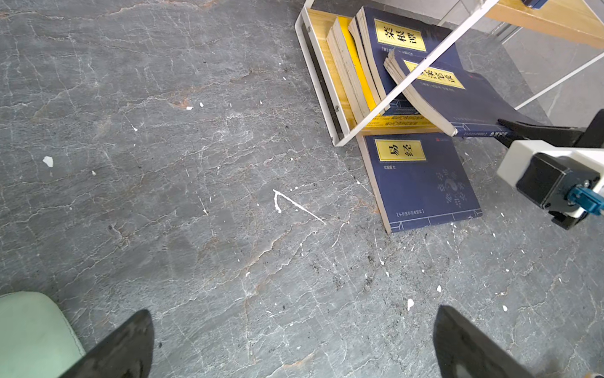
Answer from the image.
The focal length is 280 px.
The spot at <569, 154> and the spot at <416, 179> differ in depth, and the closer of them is the spot at <569, 154>.
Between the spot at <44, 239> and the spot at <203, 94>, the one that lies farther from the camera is the spot at <203, 94>.
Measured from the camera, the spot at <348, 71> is 14.0 inches away.
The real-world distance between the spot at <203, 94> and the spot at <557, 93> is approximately 34.6 inches.
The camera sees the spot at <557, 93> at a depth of 28.5 inches.
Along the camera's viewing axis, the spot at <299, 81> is 15.2 inches out.
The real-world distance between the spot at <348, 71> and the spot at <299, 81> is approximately 2.8 inches.
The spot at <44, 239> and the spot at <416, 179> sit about 16.0 inches from each other.
